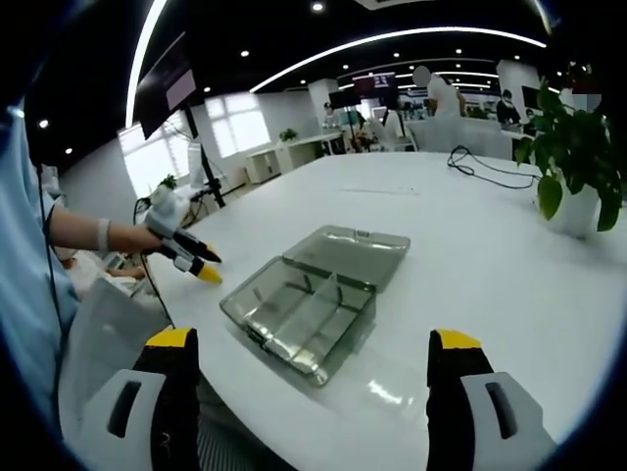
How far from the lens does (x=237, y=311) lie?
0.845 ft

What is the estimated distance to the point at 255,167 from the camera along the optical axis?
14.101 ft

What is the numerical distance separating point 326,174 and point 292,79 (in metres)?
5.435

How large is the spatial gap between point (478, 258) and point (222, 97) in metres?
5.656

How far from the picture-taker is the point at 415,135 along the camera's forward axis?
1469 mm

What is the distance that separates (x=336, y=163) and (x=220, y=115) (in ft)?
14.974

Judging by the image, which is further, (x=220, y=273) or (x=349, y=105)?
(x=349, y=105)

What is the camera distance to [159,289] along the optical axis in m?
0.389

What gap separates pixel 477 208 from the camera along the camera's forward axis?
0.355 m

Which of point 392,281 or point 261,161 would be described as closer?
point 392,281

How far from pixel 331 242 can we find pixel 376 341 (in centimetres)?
18.1

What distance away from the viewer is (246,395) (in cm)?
16.7

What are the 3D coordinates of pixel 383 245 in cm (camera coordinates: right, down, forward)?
(10.3, 0.8, 29.9)

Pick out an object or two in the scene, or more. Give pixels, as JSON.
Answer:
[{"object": "box", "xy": [305, 309]}]

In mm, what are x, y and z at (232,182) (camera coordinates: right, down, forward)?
(-1944, -1384, 4523)

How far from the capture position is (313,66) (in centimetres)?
386.6

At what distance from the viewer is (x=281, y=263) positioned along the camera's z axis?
11.91 inches

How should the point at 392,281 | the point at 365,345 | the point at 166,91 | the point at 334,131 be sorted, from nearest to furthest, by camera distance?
1. the point at 365,345
2. the point at 392,281
3. the point at 166,91
4. the point at 334,131
